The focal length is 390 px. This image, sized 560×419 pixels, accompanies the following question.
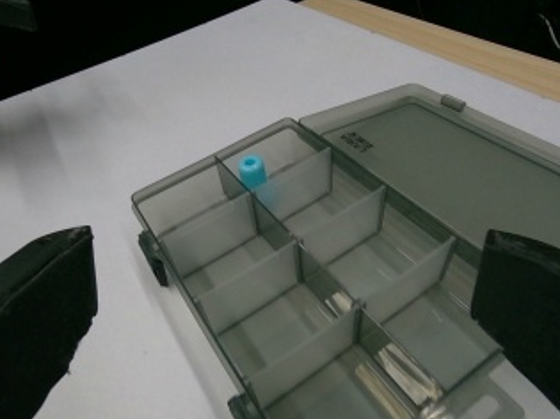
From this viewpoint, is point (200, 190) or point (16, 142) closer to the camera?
point (200, 190)

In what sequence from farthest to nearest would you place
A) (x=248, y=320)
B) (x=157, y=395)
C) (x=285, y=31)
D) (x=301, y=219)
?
(x=285, y=31), (x=301, y=219), (x=248, y=320), (x=157, y=395)

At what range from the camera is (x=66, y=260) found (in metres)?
0.071

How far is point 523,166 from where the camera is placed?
0.286 meters

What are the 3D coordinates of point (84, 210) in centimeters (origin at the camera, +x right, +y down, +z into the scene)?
(-16.1, 0.1, 30.5)

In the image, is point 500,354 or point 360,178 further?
point 360,178

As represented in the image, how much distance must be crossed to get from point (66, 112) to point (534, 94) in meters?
0.464

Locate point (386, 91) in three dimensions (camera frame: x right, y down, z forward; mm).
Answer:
(91, -102, 342)

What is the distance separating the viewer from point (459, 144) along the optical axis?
0.308 metres

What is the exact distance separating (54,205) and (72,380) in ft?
0.539

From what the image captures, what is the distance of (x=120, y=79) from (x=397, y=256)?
394mm

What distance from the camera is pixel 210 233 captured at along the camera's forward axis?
0.238 metres

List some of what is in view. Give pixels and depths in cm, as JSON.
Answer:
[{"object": "blue cap", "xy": [253, 171], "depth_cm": 25.8}]

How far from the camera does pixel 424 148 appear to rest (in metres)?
0.308

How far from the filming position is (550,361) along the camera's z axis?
72mm

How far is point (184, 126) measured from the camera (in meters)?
0.372

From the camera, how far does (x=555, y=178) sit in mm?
275

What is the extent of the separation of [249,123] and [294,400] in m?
0.249
